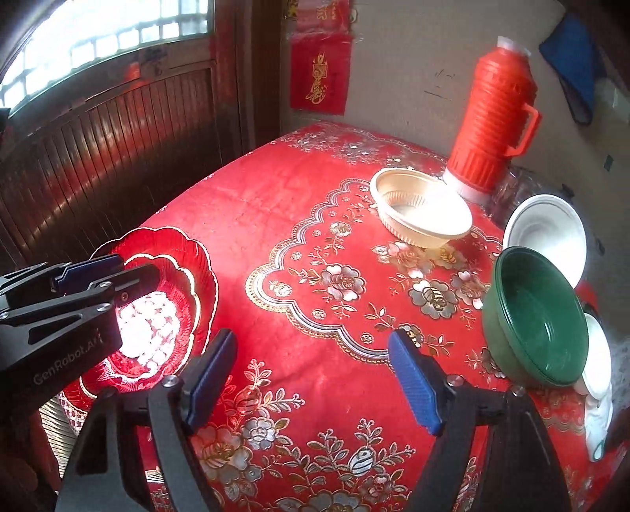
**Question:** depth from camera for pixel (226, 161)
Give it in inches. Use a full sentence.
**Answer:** The depth of pixel (226, 161) is 26.1 in.

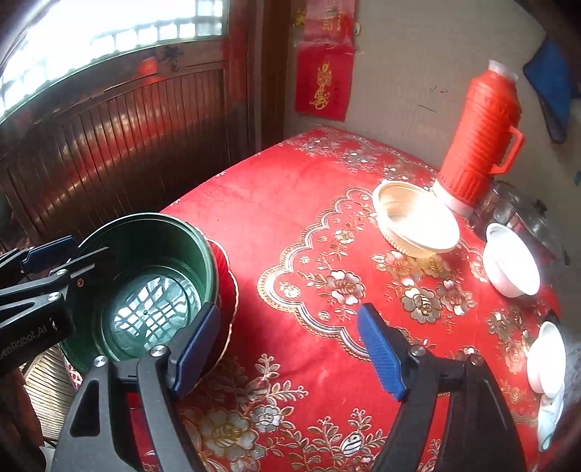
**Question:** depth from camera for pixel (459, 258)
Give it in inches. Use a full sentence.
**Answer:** The depth of pixel (459, 258) is 11.3 in.

